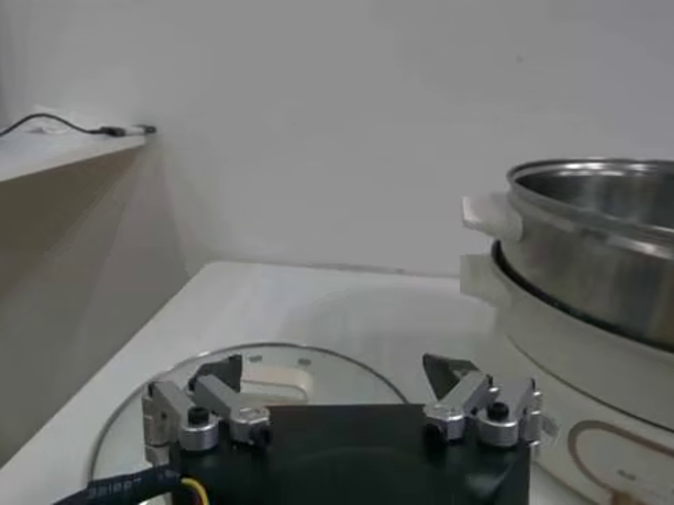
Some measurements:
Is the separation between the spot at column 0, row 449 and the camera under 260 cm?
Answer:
yes
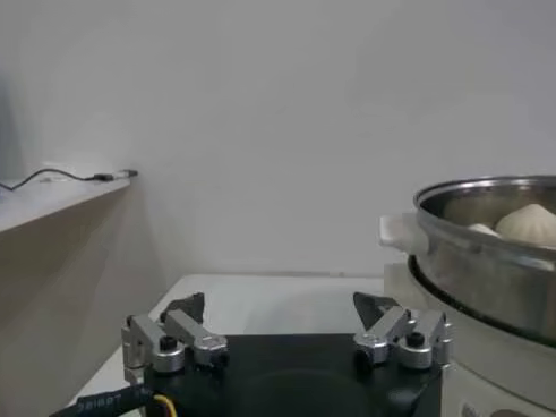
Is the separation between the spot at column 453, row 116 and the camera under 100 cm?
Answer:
yes
